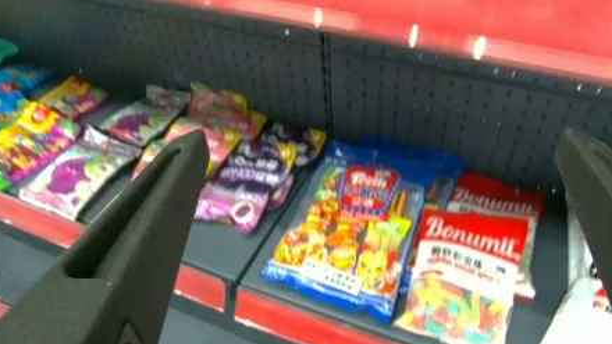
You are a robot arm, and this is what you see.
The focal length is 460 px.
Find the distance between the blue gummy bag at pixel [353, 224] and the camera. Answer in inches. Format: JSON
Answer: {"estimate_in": 22.4}
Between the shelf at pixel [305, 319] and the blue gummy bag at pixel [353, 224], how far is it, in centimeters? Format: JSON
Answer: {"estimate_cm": 12.7}
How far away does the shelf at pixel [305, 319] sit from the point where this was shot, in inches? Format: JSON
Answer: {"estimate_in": 20.8}
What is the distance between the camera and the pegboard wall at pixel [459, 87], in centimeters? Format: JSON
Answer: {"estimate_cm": 59.4}
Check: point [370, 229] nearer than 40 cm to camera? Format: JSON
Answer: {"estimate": false}
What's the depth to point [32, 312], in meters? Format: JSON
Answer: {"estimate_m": 0.074}
